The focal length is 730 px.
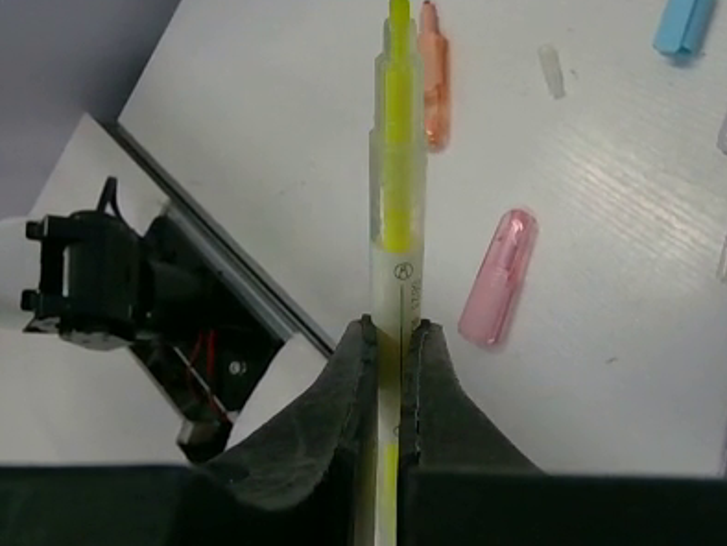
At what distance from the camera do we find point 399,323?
5.37 inches

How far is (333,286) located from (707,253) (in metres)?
0.261

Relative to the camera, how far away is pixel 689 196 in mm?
380

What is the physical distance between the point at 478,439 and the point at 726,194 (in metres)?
0.339

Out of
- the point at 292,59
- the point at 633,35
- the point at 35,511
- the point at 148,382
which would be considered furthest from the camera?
the point at 148,382

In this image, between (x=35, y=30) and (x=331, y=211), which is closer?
(x=331, y=211)

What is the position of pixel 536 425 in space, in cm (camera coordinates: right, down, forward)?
(10.0, 8.8, 41.5)

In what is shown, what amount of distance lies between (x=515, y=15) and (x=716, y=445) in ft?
0.966

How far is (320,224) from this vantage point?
0.549 metres

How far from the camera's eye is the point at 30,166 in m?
0.775

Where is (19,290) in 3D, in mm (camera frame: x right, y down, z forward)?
(-214, 11, 470)

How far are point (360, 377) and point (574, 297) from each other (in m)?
0.327

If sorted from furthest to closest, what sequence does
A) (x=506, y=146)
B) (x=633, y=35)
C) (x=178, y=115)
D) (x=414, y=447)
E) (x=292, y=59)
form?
1. (x=178, y=115)
2. (x=292, y=59)
3. (x=506, y=146)
4. (x=633, y=35)
5. (x=414, y=447)

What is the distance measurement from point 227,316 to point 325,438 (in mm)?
503

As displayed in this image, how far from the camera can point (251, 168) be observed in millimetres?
608

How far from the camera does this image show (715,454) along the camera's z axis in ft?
1.154

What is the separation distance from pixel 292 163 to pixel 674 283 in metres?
0.314

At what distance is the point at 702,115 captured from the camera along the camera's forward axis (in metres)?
0.382

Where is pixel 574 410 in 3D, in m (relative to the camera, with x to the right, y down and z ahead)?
(0.119, 0.077, 0.402)

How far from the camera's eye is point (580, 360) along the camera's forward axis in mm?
404

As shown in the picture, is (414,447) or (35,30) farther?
(35,30)

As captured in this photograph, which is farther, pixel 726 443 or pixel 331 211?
pixel 331 211

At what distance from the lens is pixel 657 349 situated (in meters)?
0.377
